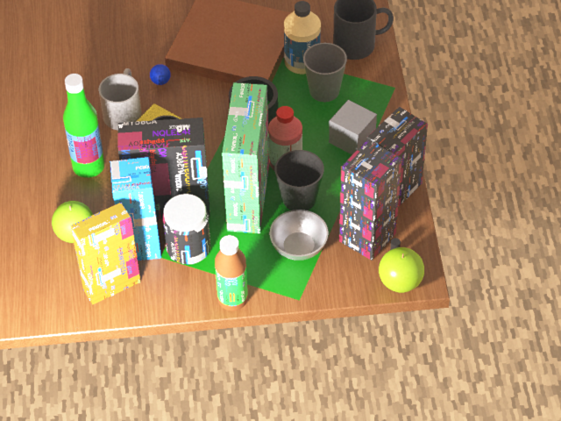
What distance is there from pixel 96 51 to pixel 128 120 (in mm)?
217

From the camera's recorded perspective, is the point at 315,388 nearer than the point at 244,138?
No

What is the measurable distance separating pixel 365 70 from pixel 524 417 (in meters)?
0.894

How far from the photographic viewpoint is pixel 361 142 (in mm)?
2781

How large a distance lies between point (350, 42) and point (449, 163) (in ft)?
2.972

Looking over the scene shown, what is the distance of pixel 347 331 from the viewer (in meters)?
3.450

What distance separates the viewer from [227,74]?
2898 millimetres

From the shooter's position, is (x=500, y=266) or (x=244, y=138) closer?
(x=244, y=138)

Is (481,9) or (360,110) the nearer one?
(360,110)

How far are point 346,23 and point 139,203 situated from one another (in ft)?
1.985

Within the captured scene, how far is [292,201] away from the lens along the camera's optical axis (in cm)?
269.2

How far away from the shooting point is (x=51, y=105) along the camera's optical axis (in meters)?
2.886

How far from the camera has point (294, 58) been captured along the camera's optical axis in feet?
9.511

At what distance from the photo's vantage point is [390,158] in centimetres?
252.3

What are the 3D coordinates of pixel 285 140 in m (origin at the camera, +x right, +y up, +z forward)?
(0.009, 0.124, 2.701)

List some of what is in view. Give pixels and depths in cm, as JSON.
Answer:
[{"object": "box", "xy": [369, 199], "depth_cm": 252.8}]

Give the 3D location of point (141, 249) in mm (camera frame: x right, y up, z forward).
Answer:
(-242, -68, 2635)

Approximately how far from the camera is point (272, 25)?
2.969 meters
